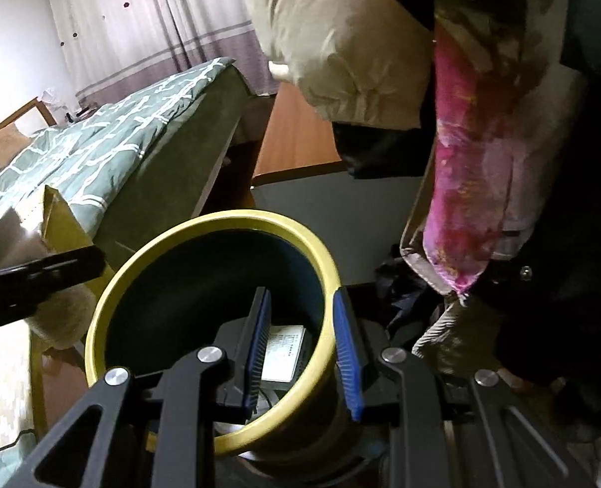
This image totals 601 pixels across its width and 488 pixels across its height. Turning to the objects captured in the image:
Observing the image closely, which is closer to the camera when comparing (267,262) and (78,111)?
(267,262)

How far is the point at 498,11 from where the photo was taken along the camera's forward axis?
0.245ft

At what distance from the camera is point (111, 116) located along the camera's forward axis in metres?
1.54

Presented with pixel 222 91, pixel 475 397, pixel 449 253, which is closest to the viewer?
pixel 475 397

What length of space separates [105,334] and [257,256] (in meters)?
0.18

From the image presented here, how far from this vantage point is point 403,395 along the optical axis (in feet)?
0.21

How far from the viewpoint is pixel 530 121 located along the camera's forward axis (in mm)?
98

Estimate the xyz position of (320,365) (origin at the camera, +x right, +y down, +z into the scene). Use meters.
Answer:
(0.012, 0.075, 0.179)

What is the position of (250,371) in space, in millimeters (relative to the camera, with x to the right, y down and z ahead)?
(-13, 35, 77)

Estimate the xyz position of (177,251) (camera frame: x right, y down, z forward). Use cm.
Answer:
(-13.4, 1.0, 31.8)

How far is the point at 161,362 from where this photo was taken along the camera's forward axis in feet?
1.02

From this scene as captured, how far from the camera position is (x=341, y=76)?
17.9 centimetres

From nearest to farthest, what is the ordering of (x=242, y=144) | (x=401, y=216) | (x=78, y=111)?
(x=401, y=216), (x=242, y=144), (x=78, y=111)

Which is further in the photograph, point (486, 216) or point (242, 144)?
point (242, 144)

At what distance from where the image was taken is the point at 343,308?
105 mm

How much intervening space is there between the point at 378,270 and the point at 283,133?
423mm

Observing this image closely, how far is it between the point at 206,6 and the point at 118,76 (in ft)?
4.11

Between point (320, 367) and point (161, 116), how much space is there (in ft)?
4.28

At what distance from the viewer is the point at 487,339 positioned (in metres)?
0.27

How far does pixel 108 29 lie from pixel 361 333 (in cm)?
366.2

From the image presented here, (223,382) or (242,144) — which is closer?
(223,382)

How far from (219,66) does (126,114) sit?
692 millimetres

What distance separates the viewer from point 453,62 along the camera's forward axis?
0.10 m
